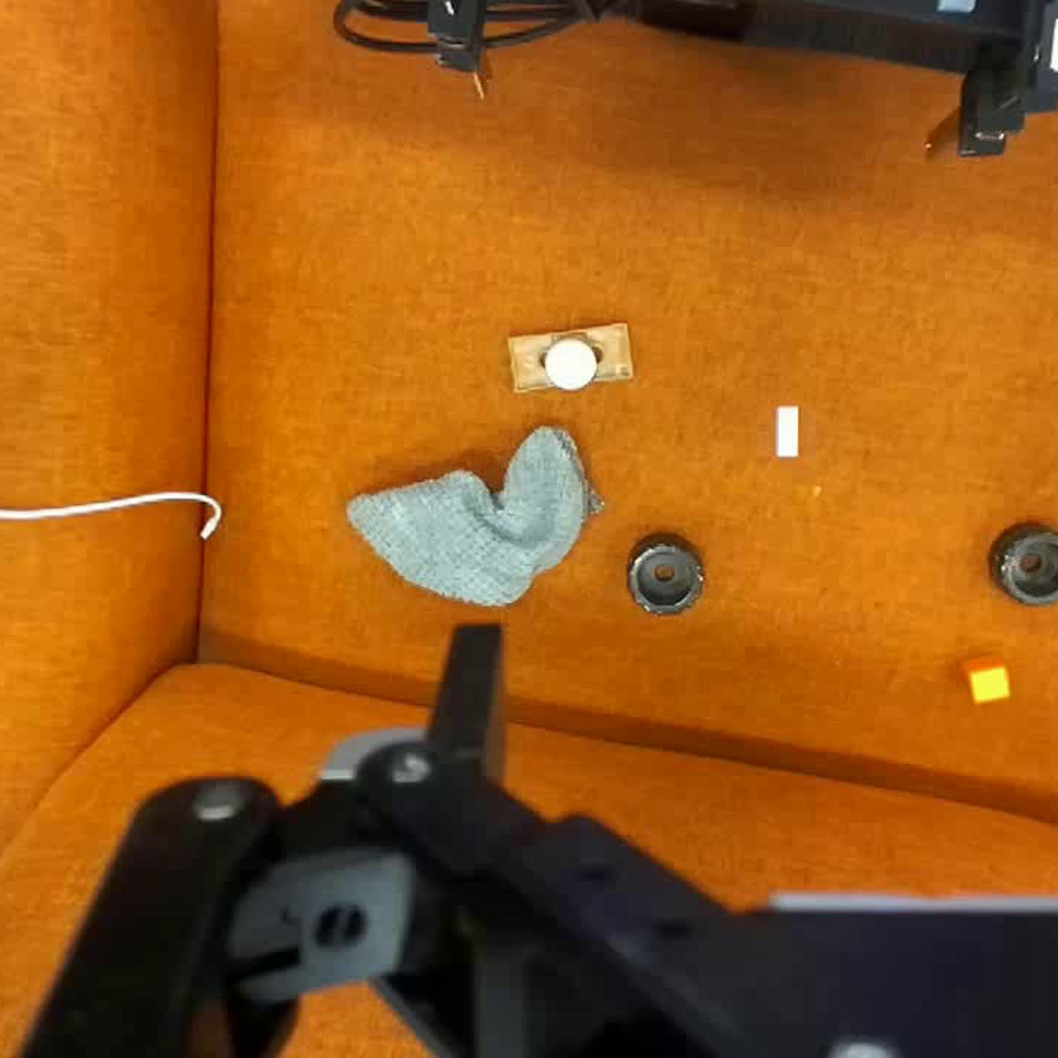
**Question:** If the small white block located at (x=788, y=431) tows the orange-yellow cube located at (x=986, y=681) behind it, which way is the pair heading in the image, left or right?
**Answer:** left

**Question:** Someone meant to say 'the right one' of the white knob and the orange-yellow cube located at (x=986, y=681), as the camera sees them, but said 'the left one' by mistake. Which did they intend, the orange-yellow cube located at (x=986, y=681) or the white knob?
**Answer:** the orange-yellow cube

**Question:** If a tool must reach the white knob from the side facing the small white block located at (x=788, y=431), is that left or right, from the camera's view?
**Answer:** right

